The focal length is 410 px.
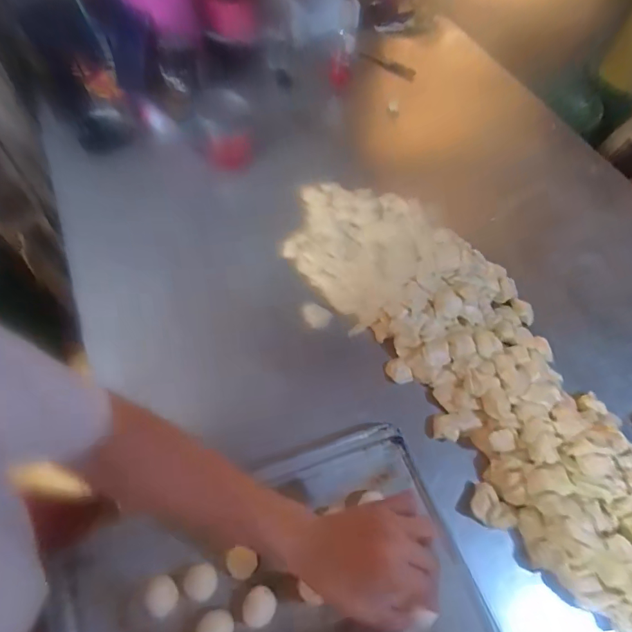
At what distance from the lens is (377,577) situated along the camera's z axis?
36.1cm

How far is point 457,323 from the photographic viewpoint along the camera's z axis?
2.212ft

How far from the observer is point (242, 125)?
113.6 cm

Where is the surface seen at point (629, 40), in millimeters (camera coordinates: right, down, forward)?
(1014, -892, 1314)

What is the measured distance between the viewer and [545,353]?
0.685 m

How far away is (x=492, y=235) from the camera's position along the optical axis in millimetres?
861

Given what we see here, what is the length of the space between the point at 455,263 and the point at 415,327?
0.141 m

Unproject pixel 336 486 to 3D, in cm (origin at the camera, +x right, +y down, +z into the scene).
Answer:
(2.8, 22.9, 54.6)

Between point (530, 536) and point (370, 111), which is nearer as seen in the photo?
point (530, 536)

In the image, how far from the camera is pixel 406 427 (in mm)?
637

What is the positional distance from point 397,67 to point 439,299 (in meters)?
0.741

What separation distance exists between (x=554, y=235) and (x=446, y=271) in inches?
13.33

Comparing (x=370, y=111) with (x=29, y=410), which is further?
(x=370, y=111)

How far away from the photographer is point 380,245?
715 millimetres

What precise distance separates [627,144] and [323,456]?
1661mm

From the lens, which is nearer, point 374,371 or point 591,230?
point 374,371

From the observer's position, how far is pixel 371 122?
1221mm

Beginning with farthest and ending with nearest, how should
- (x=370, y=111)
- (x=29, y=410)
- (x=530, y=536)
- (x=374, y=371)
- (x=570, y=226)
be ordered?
(x=370, y=111) → (x=570, y=226) → (x=374, y=371) → (x=530, y=536) → (x=29, y=410)

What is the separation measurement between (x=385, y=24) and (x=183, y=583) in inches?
53.81

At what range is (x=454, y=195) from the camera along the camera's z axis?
809 mm

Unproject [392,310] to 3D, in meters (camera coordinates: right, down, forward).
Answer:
(0.125, -0.009, 0.665)

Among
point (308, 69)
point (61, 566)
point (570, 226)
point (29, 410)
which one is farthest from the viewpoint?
point (308, 69)

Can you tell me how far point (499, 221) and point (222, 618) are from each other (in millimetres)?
818
